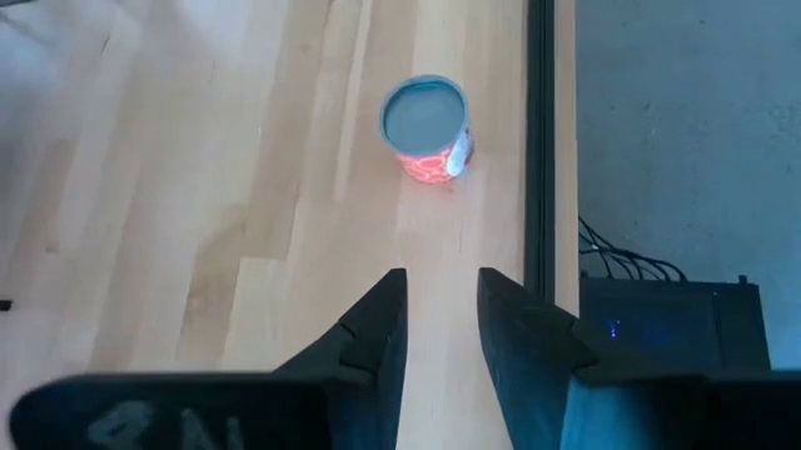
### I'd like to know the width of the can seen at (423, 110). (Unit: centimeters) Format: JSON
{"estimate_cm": 6.2}

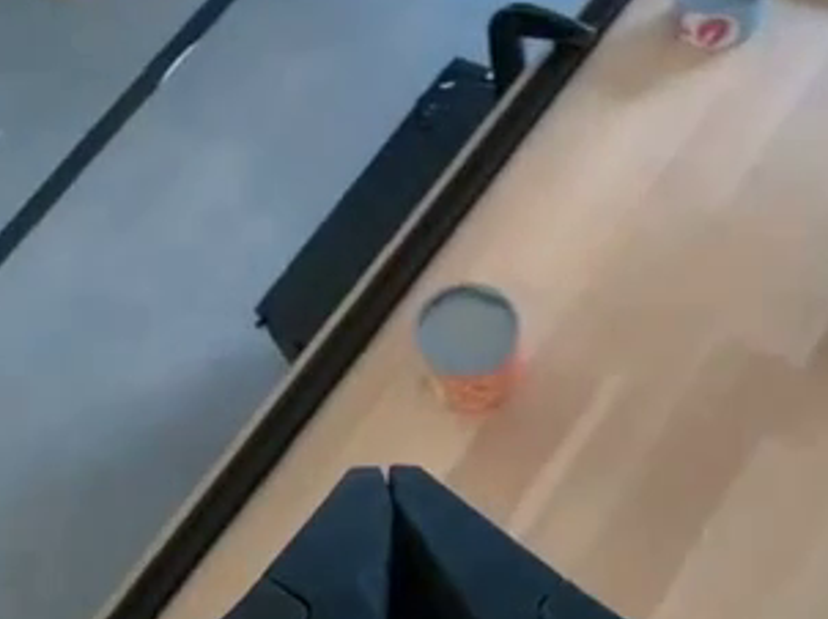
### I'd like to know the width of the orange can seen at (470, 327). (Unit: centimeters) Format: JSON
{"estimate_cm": 5.9}

